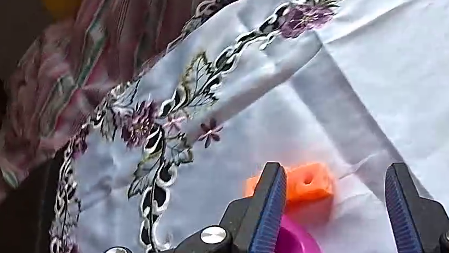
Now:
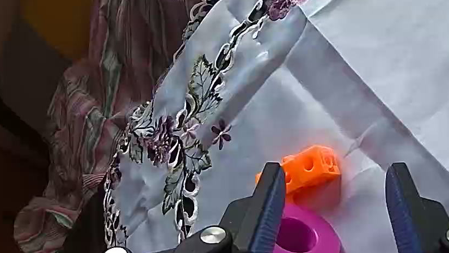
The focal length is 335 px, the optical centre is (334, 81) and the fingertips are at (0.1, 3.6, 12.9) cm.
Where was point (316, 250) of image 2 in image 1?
out of view
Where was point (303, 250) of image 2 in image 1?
out of view
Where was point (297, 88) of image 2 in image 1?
[299, 106]
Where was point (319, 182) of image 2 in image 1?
[312, 198]
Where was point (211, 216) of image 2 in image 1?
[185, 211]
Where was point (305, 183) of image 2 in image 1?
[300, 196]
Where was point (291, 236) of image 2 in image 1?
[283, 244]
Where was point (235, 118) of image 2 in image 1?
[228, 120]
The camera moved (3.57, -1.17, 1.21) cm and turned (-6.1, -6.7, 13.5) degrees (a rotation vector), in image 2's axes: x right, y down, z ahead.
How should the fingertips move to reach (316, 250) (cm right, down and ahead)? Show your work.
Match in image 1: out of view, so can't triangulate
Depth by eye ≈ 17.6 cm
Right of the camera ≈ -1.1 cm
Down from the camera ≈ 9.7 cm
Offset = (right, down, depth) - fingertips = (-1.1, 9.7, 17.6) - (0.1, 3.6, 12.9) = (-1.2, 6.1, 4.7) cm
Between the fingers? no
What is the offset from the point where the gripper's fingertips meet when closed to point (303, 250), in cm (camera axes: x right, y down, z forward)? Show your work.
Match in image 1: out of view, so can't triangulate
Depth by eye ≈ 18.5 cm
Right of the camera ≈ -1.9 cm
Down from the camera ≈ 10.3 cm
Offset = (right, down, depth) - fingertips = (-1.9, 10.3, 18.5) - (0.1, 3.6, 12.9) = (-2.0, 6.7, 5.6) cm
Between the fingers? no
